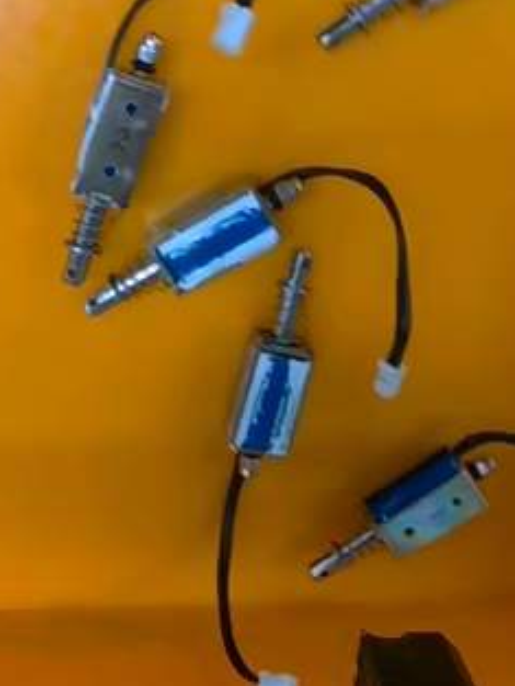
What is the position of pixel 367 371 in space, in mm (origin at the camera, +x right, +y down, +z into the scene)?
(29, 7, 239)

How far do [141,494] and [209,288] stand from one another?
0.205 ft

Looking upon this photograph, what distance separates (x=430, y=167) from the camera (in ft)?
0.721

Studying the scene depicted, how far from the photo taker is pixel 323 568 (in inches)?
9.84

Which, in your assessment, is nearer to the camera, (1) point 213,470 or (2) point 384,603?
(1) point 213,470

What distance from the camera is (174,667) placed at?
9.49 inches

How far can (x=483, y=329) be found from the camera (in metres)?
0.239

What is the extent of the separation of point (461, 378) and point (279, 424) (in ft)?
0.179

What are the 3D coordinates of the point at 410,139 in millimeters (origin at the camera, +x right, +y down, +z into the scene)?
(38, -51, 216)

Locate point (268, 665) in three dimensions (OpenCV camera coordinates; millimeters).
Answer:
(2, 87, 244)

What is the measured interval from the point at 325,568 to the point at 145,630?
5.4 centimetres

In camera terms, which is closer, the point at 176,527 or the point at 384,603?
the point at 176,527

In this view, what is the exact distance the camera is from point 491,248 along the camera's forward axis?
0.231 metres

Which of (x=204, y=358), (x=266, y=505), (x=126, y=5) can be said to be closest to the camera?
(x=126, y=5)

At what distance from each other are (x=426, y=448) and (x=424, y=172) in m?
0.079

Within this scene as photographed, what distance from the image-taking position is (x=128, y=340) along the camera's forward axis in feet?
0.735

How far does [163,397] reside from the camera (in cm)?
23.2

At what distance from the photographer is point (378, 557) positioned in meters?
0.262

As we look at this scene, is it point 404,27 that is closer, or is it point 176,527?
point 404,27

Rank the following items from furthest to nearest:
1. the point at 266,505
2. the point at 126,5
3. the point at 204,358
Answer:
1. the point at 266,505
2. the point at 204,358
3. the point at 126,5

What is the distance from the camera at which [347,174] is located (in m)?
0.211

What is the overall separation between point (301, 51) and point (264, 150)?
2.5 centimetres

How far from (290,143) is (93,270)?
59mm
